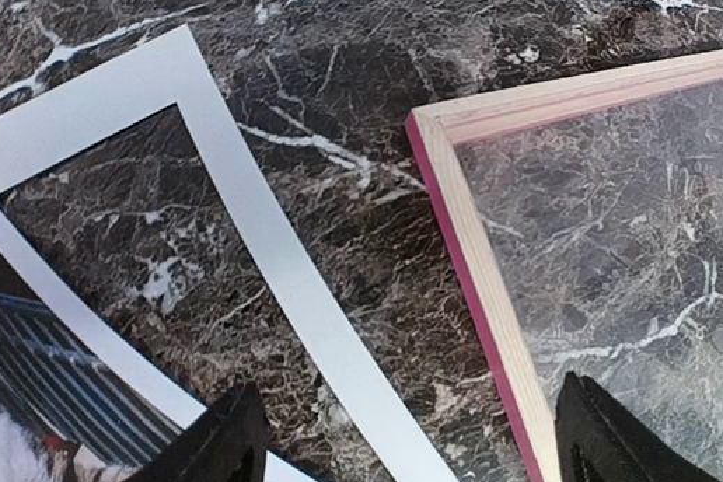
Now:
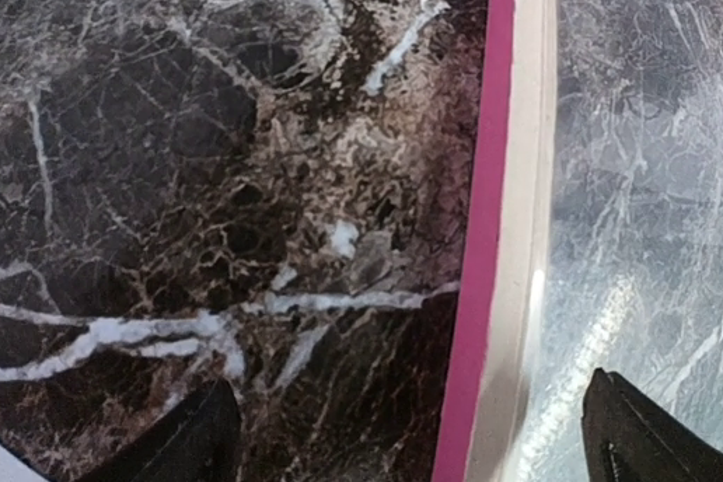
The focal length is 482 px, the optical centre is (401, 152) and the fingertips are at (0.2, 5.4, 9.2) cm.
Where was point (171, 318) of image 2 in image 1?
[350, 151]
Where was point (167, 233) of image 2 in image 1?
[368, 122]
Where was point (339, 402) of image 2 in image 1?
[395, 225]
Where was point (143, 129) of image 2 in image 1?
[379, 82]
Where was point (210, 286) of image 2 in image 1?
[373, 150]
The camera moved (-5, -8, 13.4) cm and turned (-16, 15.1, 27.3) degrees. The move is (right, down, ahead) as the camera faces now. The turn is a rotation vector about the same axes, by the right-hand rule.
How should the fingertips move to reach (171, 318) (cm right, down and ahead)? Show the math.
Match in image 1: (350, 151)
Lens distortion: too large to triangulate
Depth by eye ≈ 10.3 cm
Right of the camera ≈ -5.6 cm
Down from the camera ≈ 4.0 cm
From the fingertips = (right, down, depth) - fingertips = (-5.6, 4.0, 10.3) - (0.2, 5.4, 9.2) = (-5.8, -1.4, 1.1) cm
If I closed now, would that point be between the fingertips? no
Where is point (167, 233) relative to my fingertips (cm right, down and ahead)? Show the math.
Match in image 1: (368, 122)
Lens distortion: noticeable, but triangulation still works here
Without the rotation = (368, 122) rotated by (16, -15.1, -27.3) degrees = (188, 33)
Disparity in y = 33 - 233 = -200 px
Pixels from centre = 33 - 152 = -119 px
Depth = (focal length * move down - pixels from centre * move ahead) / disparity = (482 * (-8) - (-119) * 13.4) / (-200) = (-3856 - (-1594.6)) / (-200) = -2261.4 / (-200) = 11.3 cm
Right of the camera ≈ -6.0 cm
Down from the camera ≈ 2.1 cm
From the fingertips = (right, down, depth) - fingertips = (-6.0, 2.1, 11.3) - (0.2, 5.4, 9.2) = (-6.2, -3.3, 2.1) cm
If I closed now, would that point be between the fingertips? no
